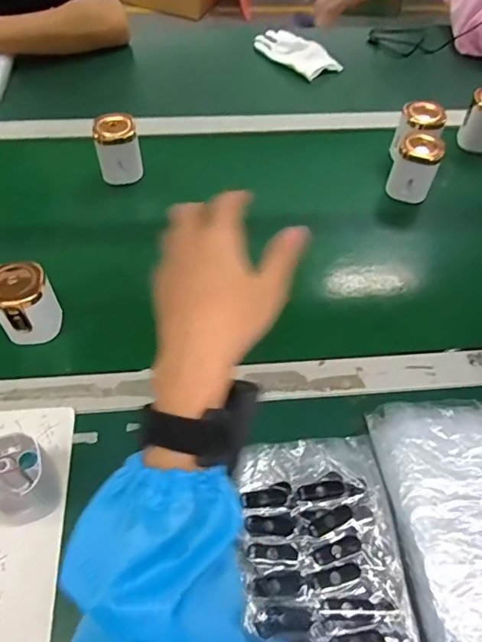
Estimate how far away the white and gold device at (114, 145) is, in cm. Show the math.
Edge pixels: (110, 113), (124, 185)
Physical size ≈ 9.9 cm
Size in the image = √((124 - 110)² + (185 - 113)²) = 73 px
Focal length ≈ 490 px
Distance = focal length × physical size / size in the image = 490 × 9.9 / 73 = 66.5 cm
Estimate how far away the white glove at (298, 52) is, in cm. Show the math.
Edge pixels: (265, 31), (340, 72)
Physical size ≈ 15.5 cm
Size in the image = √((340 - 265)² + (72 - 31)²) = 85 px
Distance = focal length × physical size / size in the image = 490 × 15.5 / 85 = 89.4 cm
